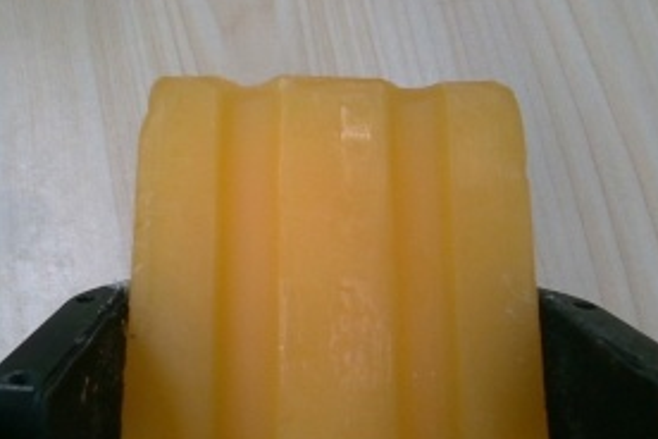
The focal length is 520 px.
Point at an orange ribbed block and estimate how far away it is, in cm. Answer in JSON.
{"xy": [334, 437], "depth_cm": 7.6}
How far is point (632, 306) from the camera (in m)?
0.176
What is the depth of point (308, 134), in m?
0.085
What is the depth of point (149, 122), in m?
0.089
